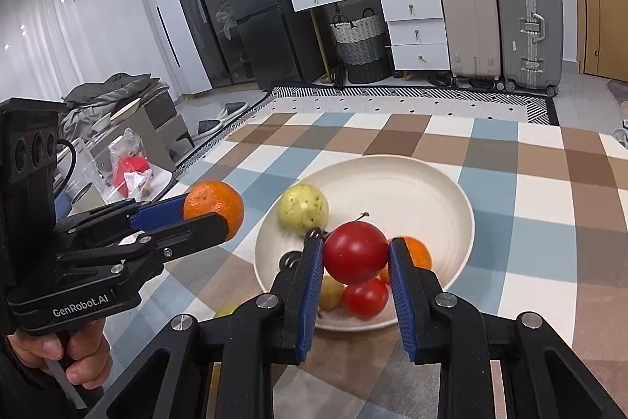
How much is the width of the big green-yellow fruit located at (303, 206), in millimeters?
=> 51mm
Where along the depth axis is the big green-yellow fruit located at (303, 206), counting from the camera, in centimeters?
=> 28.2cm
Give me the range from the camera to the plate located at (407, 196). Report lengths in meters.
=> 0.321m
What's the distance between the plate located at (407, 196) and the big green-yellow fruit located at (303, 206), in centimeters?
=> 11.7cm
